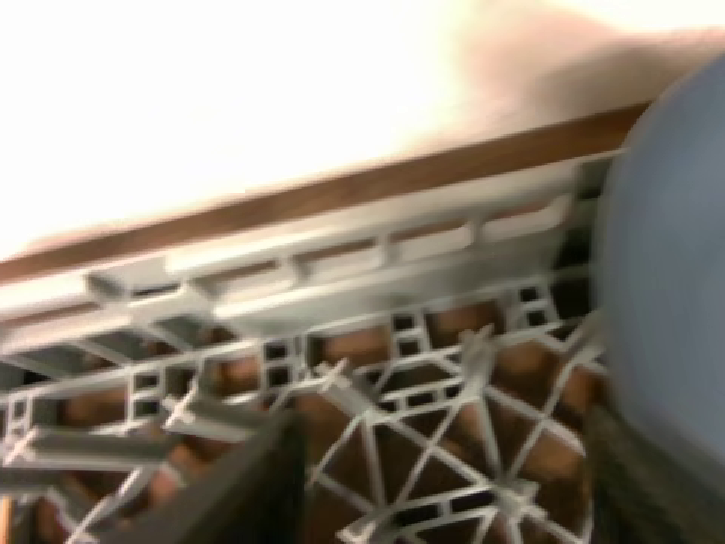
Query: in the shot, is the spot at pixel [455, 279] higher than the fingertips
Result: yes
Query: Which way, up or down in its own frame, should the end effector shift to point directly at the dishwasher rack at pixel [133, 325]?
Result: down
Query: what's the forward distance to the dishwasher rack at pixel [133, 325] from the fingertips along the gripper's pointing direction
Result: 11.1 cm
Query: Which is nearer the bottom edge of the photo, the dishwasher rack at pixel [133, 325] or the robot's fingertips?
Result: the robot's fingertips
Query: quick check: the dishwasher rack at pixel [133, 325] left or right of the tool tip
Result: left
